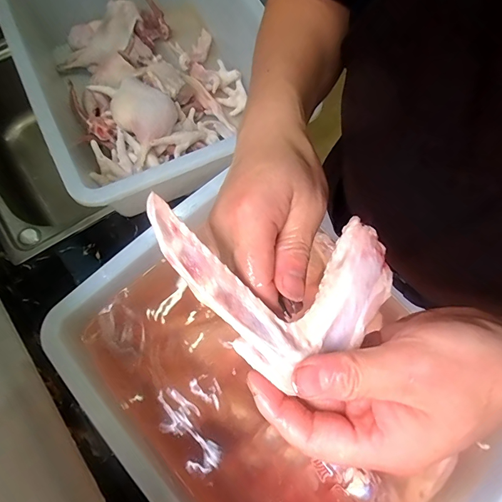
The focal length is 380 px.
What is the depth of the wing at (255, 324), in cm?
20.6
